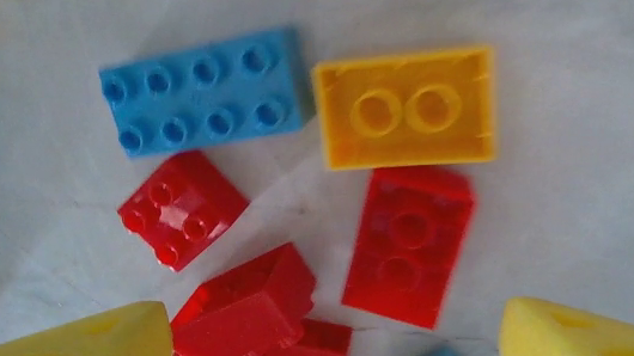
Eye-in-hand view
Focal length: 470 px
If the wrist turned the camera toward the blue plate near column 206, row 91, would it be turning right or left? left
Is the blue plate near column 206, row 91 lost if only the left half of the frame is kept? no
